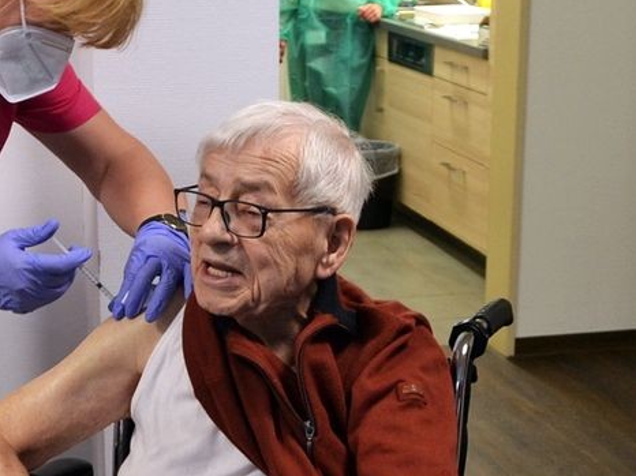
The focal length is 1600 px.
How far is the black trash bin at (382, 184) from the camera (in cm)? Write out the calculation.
Edges: (378, 139), (380, 229)
Physical span ≈ 31.6 cm
Apparent span = √((380 − 378)² + (229 − 139)²) = 90 px
Depth = focal length × physical span / apparent span = 1600 × 31.6 / 90 = 561.8 cm
